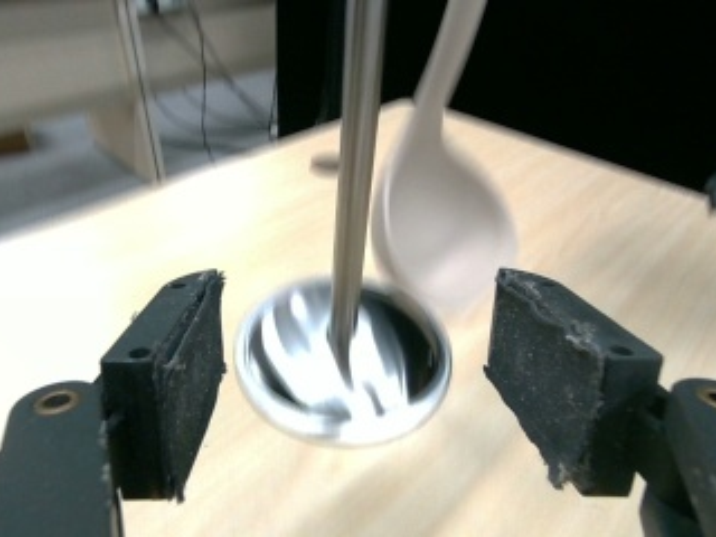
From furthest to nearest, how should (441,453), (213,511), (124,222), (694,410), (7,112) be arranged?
(7,112) > (124,222) > (441,453) > (213,511) > (694,410)

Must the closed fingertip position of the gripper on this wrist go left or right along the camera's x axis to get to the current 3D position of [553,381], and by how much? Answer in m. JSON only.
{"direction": "right", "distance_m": 0.032}

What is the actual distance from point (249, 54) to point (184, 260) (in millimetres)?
1598

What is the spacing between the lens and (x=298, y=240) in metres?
0.43

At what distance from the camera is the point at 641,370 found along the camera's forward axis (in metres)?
0.07

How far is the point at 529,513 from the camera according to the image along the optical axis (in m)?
0.25

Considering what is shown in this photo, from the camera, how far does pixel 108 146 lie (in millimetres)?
1922

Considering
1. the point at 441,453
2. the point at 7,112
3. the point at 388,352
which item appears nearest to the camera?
the point at 441,453

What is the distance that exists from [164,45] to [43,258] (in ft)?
4.56

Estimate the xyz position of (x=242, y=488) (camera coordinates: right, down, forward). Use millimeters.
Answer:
(-59, 113, 245)

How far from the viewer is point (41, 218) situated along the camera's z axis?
159.2 cm

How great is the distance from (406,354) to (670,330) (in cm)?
20.3

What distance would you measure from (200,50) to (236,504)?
5.503 feet

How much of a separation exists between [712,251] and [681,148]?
0.72 meters

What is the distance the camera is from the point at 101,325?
32.5 cm

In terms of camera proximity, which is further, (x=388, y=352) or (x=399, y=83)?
(x=399, y=83)

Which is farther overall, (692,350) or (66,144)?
(66,144)

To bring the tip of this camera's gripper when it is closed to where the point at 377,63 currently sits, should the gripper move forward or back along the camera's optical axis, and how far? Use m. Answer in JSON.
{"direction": "forward", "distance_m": 0.103}

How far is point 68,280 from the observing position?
1.185ft

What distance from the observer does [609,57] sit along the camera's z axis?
1.06m

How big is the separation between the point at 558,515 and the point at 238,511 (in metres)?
0.16

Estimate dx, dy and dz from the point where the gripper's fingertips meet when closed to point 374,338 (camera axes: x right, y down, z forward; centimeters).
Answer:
(1.0, 4.1, 21.7)

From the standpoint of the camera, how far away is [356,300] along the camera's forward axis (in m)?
0.30

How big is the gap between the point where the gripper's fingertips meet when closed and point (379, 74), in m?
0.14

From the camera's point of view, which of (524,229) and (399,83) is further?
(399,83)

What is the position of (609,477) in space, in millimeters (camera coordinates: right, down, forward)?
(39, 32, 78)

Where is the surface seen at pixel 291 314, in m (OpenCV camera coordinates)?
(-0.047, 0.033, 0.343)
